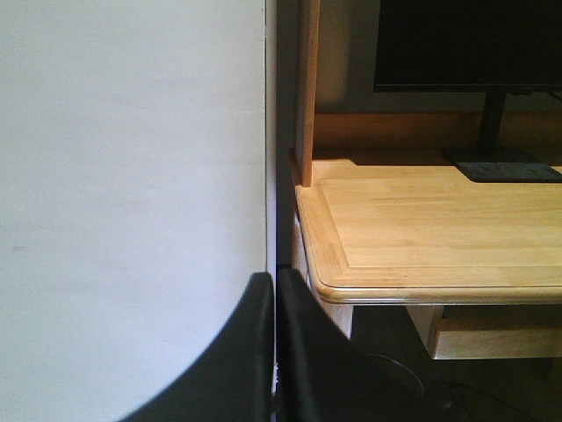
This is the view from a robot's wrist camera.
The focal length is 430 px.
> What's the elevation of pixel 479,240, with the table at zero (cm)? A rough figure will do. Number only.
0
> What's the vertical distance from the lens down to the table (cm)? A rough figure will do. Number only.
30
